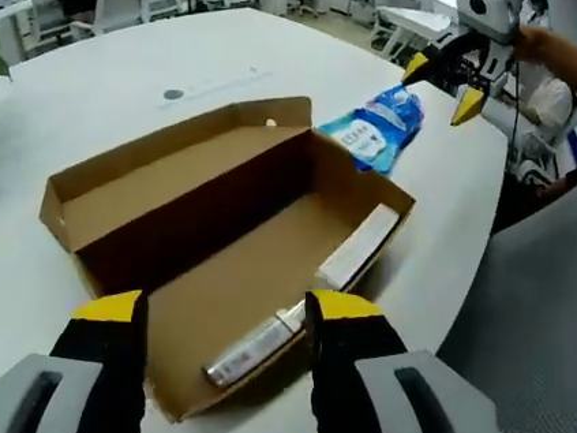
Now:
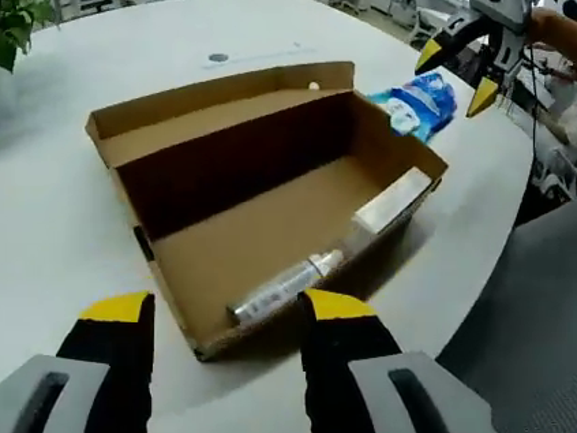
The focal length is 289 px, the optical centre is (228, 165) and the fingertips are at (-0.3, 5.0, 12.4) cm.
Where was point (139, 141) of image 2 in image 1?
[99, 203]
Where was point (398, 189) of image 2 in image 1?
[364, 233]
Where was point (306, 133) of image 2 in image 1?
[264, 181]
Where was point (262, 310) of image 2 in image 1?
[234, 371]
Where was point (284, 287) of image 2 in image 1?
[252, 345]
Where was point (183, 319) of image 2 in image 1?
[158, 391]
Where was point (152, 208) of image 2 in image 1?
[115, 275]
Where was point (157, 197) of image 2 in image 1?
[121, 263]
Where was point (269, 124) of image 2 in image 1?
[228, 177]
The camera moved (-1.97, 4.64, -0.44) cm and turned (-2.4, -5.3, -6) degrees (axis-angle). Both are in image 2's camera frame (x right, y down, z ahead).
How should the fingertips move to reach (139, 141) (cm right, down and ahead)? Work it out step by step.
In image 1: (99, 203)
Lens distortion: too large to triangulate
Estimated depth ≈ 32.9 cm
Right of the camera ≈ -10.4 cm
Down from the camera ≈ -2.9 cm
Offset = (right, down, depth) − fingertips = (-10.4, -2.9, 32.9) − (-0.3, 5.0, 12.4) = (-10.1, -7.9, 20.5) cm
Is that point where the fingertips would close? no
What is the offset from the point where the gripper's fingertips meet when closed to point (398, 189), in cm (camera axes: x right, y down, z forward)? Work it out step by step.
In image 1: (364, 233)
Lens distortion: too large to triangulate
Estimated depth ≈ 24.7 cm
Right of the camera ≈ 16.7 cm
Down from the camera ≈ 2.3 cm
Offset = (right, down, depth) − fingertips = (16.7, 2.3, 24.7) − (-0.3, 5.0, 12.4) = (17.0, -2.7, 12.3) cm
Is that point where the fingertips would close? no
